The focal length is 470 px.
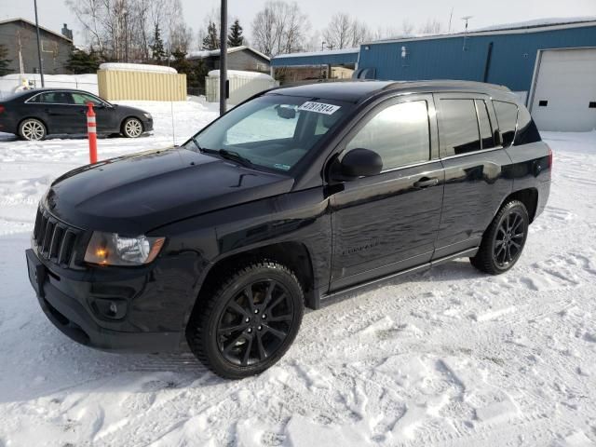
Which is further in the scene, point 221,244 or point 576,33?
point 576,33

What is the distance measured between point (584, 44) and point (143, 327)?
65.3 feet

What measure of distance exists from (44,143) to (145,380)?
395 inches

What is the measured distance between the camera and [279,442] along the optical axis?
2391 mm

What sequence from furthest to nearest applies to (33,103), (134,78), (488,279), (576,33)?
(134,78) > (576,33) > (33,103) > (488,279)

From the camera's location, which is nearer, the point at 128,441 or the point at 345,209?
the point at 128,441

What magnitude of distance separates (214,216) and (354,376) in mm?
1322

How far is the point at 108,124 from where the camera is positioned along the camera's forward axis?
12711 millimetres

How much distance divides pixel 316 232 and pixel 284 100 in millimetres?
1384

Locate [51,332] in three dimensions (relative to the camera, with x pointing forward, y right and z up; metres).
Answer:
(3.27, -1.69, -0.75)

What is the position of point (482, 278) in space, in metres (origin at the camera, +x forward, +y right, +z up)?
(4.51, 1.76, -0.53)

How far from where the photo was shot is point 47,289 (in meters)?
2.73

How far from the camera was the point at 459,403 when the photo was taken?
2.72 m

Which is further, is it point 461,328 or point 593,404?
point 461,328

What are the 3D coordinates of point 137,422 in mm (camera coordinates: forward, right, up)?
(2514, -851, -1053)

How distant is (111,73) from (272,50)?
57337 millimetres

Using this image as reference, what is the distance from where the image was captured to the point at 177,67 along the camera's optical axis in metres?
43.9

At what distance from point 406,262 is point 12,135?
12997 mm

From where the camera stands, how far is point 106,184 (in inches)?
117

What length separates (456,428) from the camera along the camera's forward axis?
8.28ft

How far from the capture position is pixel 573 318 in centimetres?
374

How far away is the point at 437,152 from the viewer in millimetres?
3709

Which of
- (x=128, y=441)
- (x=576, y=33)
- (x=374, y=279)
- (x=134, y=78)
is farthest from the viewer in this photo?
(x=134, y=78)
